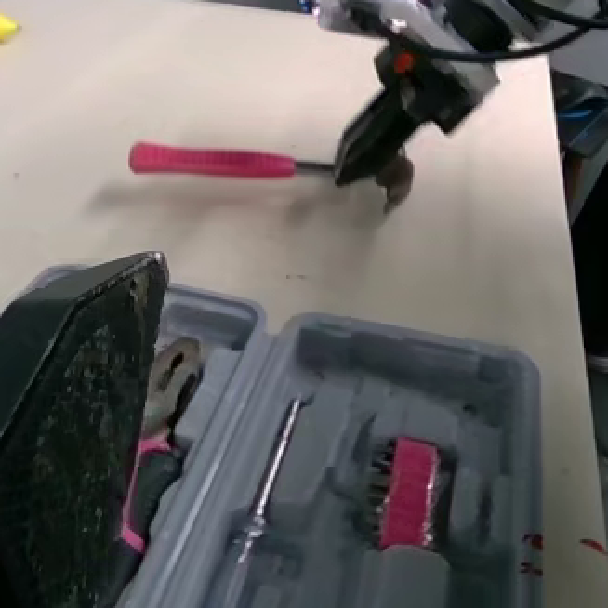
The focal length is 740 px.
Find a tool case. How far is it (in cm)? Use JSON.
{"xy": [376, 383], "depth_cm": 31.8}
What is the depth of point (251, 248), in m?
0.412
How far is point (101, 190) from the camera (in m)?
0.450
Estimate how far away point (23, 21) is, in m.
0.696
